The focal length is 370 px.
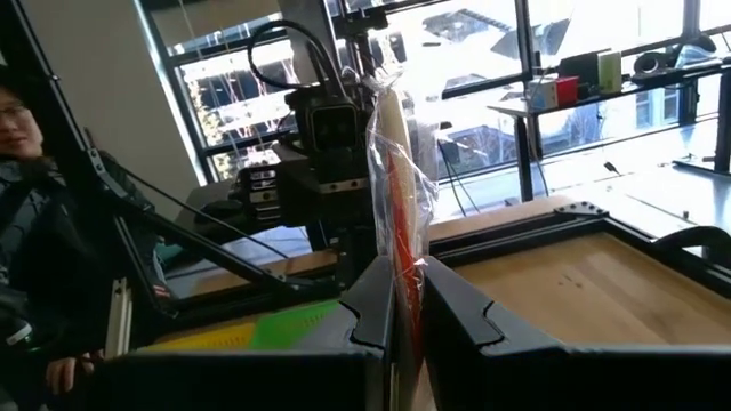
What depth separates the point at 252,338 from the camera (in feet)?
1.353

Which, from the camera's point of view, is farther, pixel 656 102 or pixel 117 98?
pixel 656 102

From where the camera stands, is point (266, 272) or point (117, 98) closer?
point (266, 272)

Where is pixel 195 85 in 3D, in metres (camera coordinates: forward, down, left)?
(3.172, -1.037, 1.529)

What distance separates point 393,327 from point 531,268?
0.500m

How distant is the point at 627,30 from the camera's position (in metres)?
3.262

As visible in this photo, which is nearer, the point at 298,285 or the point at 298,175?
the point at 298,175

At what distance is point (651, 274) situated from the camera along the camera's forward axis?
0.450 metres

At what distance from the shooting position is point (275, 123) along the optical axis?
3297 millimetres

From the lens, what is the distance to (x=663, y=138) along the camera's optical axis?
3286mm

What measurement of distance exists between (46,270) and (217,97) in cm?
289.1

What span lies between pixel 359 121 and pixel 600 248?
0.407 meters

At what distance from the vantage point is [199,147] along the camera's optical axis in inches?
130.81

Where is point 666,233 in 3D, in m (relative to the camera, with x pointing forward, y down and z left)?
(0.471, 0.037, -0.379)

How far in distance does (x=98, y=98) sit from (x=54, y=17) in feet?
2.033

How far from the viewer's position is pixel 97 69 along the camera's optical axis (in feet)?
9.472

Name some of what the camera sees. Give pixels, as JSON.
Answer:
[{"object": "thin clear-wrapped red-white stick", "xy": [393, 195]}]

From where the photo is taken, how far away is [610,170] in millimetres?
3029
